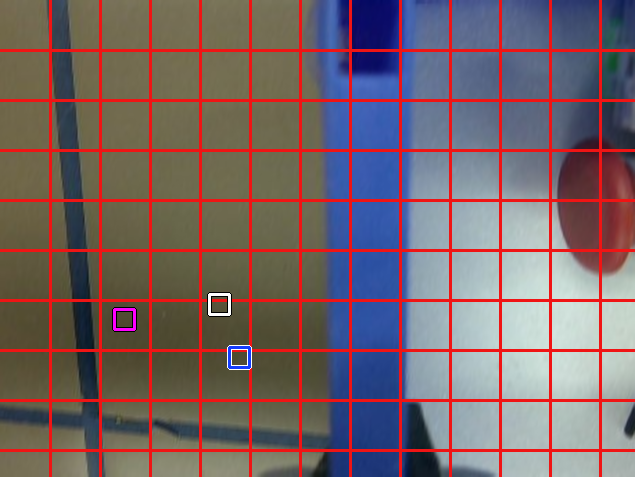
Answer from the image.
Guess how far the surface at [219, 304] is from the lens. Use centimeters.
34.0 centimetres
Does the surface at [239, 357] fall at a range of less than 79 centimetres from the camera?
Yes
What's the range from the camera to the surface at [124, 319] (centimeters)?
34.9 centimetres
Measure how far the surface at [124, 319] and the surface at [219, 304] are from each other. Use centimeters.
5.4 centimetres
